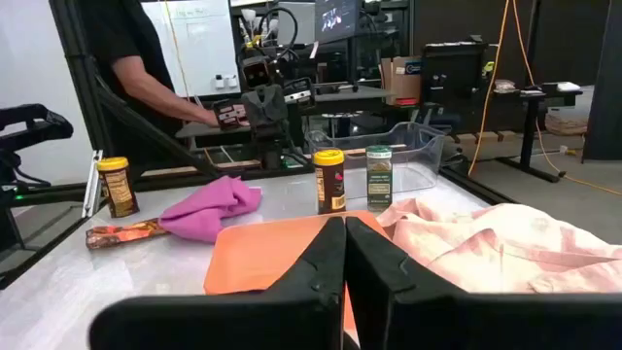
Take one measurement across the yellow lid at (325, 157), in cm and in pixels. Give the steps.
True size ≈ 4.6 cm
Edges: (314, 157), (343, 157)
Size in pixels = 343 - 314 = 29 px
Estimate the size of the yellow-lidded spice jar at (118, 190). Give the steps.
True size ≈ 11.1 cm
Edges: (111, 158), (124, 216)
Size in pixels = sqrt((124 - 111)^2 + (216 - 158)^2) = 59 px
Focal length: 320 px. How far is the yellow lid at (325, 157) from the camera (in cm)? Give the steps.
Depth = focal length * true size / size in pixels = 320 * 4.6 / 29 = 50.8 cm
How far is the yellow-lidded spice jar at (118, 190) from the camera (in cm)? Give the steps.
Depth = focal length * true size / size in pixels = 320 * 11.1 / 59 = 60.2 cm
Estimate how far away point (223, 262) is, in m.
0.339
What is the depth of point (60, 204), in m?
0.723
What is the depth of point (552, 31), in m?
2.091
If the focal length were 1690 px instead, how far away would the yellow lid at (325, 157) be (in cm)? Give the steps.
Depth = focal length * true size / size in pixels = 1690 * 4.6 / 29 = 268.1 cm
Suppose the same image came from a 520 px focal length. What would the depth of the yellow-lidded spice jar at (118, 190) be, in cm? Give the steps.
Depth = focal length * true size / size in pixels = 520 * 11.1 / 59 = 97.8 cm
